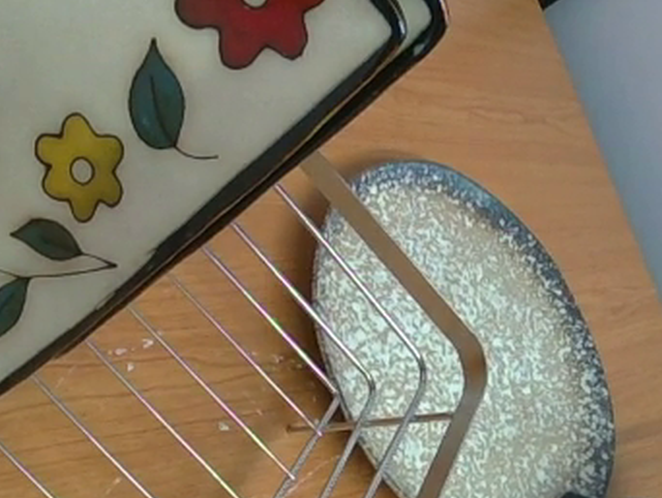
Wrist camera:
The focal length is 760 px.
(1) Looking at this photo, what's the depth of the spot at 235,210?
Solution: around 24.0 centimetres
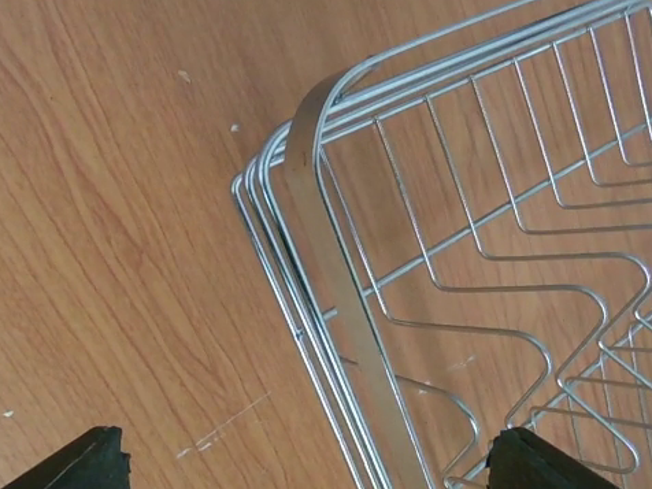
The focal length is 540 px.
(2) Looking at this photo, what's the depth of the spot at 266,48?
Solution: around 22.5 centimetres
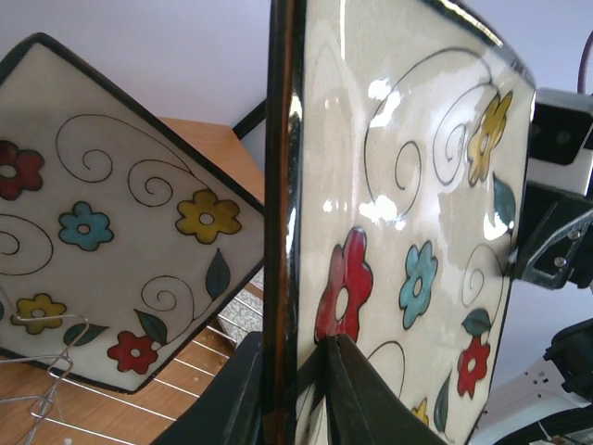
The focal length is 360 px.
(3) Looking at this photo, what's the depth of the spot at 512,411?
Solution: around 52.6 centimetres
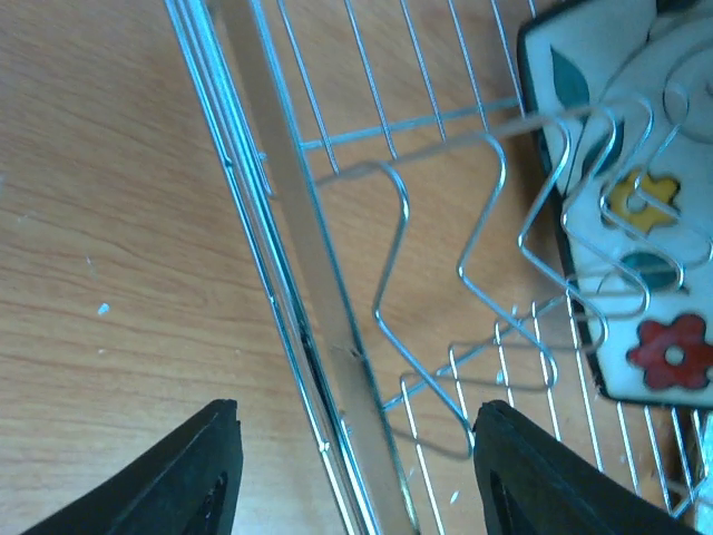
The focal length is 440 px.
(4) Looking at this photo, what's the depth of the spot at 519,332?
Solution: around 26.0 centimetres
